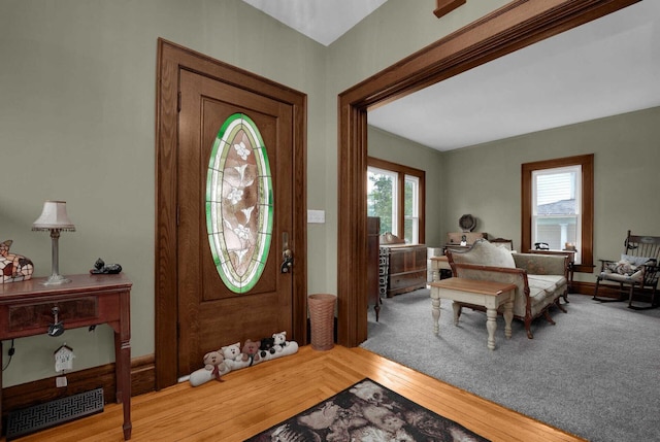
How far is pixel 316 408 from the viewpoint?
1.76 m

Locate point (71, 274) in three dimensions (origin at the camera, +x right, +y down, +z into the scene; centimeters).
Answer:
(-152, 32, 171)

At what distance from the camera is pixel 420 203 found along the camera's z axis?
20.9 ft

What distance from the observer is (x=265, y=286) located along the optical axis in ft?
8.25

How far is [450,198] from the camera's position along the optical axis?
22.5ft

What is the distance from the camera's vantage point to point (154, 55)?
1.99m

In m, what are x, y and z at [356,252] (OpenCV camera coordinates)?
(0.25, 0.30, 2.75)

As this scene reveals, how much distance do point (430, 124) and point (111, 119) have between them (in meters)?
4.69

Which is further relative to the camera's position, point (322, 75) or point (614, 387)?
point (322, 75)

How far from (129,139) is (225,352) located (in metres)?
1.66

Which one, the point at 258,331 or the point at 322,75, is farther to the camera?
the point at 322,75

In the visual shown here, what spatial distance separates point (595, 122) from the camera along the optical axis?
197 inches

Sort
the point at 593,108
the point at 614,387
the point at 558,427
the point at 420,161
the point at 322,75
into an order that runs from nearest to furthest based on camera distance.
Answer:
the point at 558,427 → the point at 614,387 → the point at 322,75 → the point at 593,108 → the point at 420,161

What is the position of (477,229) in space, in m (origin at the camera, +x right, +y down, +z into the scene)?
(3.29, 0.18, 6.45)

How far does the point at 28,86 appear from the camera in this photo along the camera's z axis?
63.4 inches

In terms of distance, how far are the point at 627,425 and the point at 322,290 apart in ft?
7.30

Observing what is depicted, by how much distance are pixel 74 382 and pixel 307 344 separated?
168cm

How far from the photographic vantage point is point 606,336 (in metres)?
3.06

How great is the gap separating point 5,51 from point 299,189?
195cm

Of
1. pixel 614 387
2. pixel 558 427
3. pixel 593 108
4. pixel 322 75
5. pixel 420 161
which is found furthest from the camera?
pixel 420 161

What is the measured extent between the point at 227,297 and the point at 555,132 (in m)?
6.34

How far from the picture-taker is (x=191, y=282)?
2.13 m
